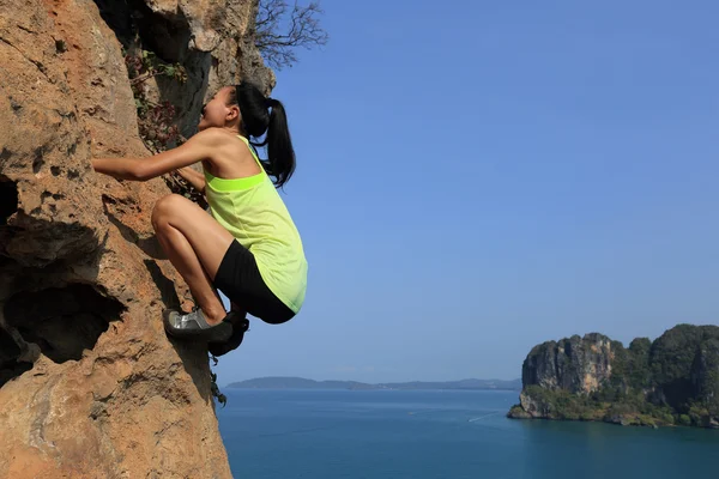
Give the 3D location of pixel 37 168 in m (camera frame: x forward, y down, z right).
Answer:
(2.58, -0.27, -1.23)

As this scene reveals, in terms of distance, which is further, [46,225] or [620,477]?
[620,477]

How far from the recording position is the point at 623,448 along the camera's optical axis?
77.2 meters

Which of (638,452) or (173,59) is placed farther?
(638,452)

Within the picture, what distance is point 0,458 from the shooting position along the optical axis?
99.7 inches

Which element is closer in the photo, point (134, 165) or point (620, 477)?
point (134, 165)

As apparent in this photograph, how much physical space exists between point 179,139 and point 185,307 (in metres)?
2.41

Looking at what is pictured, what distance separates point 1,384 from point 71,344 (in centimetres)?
36

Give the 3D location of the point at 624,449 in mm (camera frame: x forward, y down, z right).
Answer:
(76438, 23852, 30103)

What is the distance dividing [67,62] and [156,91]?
5.66 feet

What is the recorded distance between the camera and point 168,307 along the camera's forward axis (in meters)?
3.50

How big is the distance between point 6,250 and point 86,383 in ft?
2.14

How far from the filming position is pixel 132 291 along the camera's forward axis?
3201 mm

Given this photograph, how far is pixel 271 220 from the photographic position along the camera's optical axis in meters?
3.53

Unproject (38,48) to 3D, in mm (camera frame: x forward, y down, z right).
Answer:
(2820, -800, -1341)

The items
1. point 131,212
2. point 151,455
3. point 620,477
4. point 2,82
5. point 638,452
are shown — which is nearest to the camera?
point 2,82

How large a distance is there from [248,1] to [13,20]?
415cm

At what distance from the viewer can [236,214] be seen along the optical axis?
3.53m

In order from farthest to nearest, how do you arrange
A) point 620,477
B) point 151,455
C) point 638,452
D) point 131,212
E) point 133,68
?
point 638,452, point 620,477, point 133,68, point 131,212, point 151,455

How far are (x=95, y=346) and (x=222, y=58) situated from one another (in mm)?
4339

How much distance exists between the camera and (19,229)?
261 centimetres

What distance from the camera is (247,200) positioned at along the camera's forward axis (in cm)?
352

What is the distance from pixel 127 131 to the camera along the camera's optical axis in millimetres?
4305
